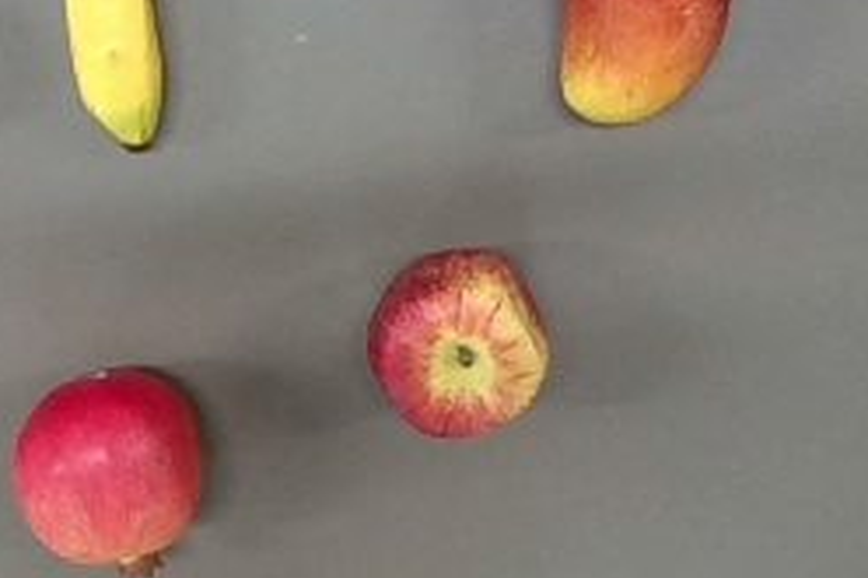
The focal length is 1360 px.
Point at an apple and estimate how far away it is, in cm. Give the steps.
Location: (453, 338)
Opposite edges: (416, 260), (499, 426)
Size in the image = sqrt((499 - 416)^2 + (426 - 260)^2) = 186 px
Actual size ≈ 7.1 cm
Depth = focal length * actual size / size in the image = 1360 * 7.1 / 186 = 51.9 cm
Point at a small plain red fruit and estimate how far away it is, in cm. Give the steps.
Location: (110, 443)
Opposite edges: (108, 369), (108, 562)
Size in the image = 562 - 369 = 193 px
Actual size ≈ 7.6 cm
Depth = focal length * actual size / size in the image = 1360 * 7.6 / 193 = 53.6 cm
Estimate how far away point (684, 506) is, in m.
0.581
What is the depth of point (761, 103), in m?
0.545
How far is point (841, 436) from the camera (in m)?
0.569
